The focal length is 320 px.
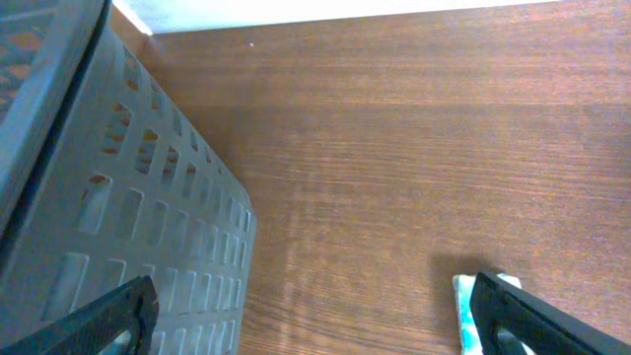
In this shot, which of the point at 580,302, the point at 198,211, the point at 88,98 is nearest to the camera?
the point at 88,98

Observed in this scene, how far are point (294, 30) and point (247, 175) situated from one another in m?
0.238

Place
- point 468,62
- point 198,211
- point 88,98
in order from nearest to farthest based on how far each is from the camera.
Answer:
point 88,98
point 198,211
point 468,62

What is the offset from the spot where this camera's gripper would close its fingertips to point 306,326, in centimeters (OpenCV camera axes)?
(-1.0, 11.8, 23.1)

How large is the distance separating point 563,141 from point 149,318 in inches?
15.50

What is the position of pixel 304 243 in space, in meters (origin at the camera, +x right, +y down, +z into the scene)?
(-0.015, 0.072, 0.359)

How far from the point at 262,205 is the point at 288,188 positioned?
0.122ft

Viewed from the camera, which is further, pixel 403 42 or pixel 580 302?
pixel 403 42

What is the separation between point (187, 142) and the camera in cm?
21.8

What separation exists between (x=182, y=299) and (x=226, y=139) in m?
0.266

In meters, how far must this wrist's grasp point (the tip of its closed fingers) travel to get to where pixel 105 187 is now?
0.109

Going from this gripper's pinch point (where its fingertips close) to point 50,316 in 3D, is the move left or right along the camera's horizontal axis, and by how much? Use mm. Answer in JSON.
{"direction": "left", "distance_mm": 98}

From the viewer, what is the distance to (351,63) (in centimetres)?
43.3

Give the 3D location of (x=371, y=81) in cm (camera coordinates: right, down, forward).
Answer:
(7.0, -12.6, 41.5)

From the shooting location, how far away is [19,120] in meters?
0.101

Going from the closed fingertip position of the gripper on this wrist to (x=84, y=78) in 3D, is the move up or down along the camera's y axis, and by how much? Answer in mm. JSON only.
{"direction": "up", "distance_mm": 70}

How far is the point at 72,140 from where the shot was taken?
12.2cm

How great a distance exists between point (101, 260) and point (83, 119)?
0.062m

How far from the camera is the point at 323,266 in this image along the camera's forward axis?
13.53 inches

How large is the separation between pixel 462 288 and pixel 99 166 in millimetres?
293

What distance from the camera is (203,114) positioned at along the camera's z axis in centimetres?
46.5

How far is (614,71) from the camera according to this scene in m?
0.341

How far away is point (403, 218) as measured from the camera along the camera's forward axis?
341 millimetres

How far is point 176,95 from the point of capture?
49.4 cm

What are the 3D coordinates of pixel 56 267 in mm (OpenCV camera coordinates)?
(-98, 34, 119)

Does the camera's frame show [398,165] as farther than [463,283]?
Yes

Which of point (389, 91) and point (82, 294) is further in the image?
point (389, 91)
